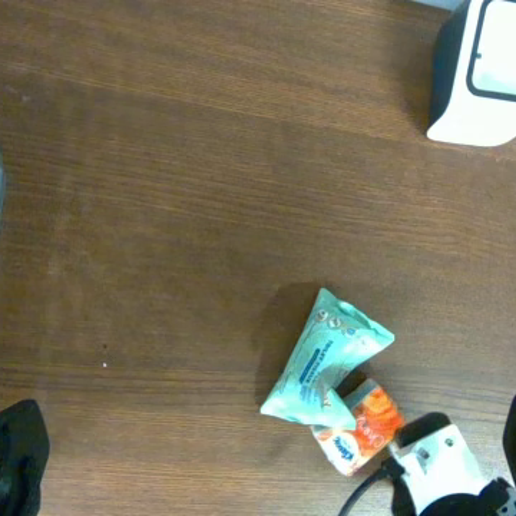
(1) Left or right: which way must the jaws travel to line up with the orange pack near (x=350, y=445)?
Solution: Right, as far as I can tell.
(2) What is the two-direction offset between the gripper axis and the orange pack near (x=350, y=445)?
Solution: You'd move 63 mm to the right and 263 mm down.
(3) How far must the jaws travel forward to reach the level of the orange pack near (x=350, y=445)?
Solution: Approximately 233 mm.
